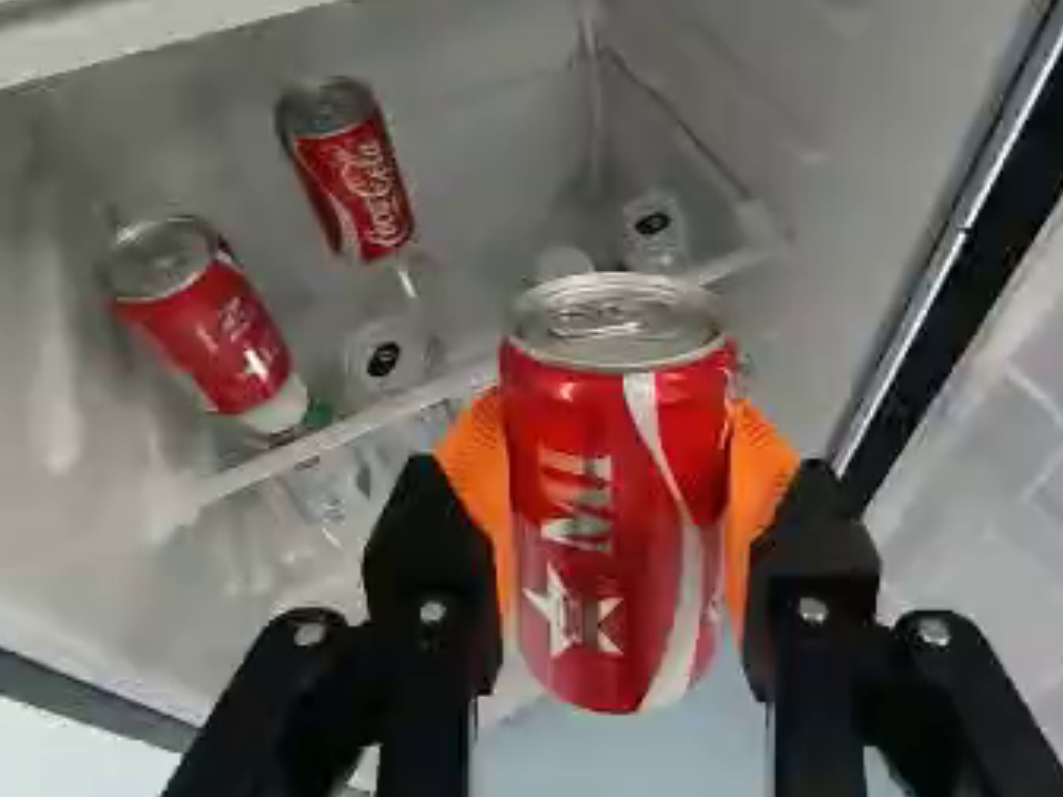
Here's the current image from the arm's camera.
Operator: Before I do anything, I need to know how wide the red can at (327, 121) is.
Options: 25 millimetres | 54 millimetres
Robot: 54 millimetres
Operator: How long is the red can at (327, 121), measured along its longest visible side?
Options: 110 millimetres | 62 millimetres | 346 millimetres | 195 millimetres
Robot: 110 millimetres
